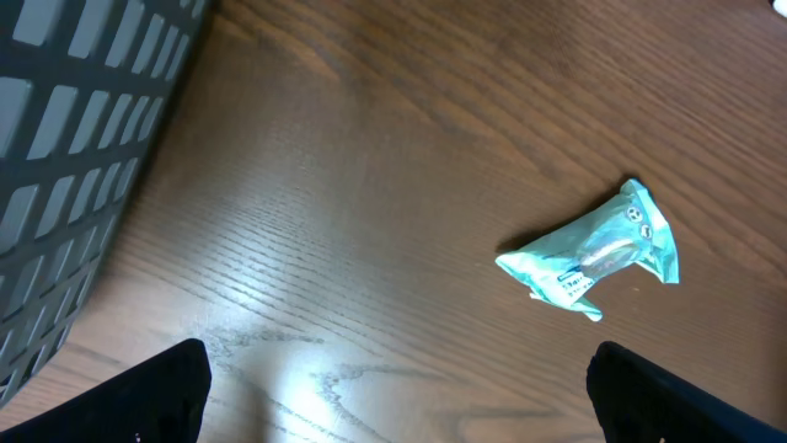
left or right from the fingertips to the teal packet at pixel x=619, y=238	Right.
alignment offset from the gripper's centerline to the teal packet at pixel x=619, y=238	Right by 16 cm and down by 6 cm.
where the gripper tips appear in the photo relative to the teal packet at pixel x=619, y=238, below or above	Below.
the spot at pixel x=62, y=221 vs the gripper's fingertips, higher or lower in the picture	Higher.
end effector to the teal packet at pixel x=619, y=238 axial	18 cm.
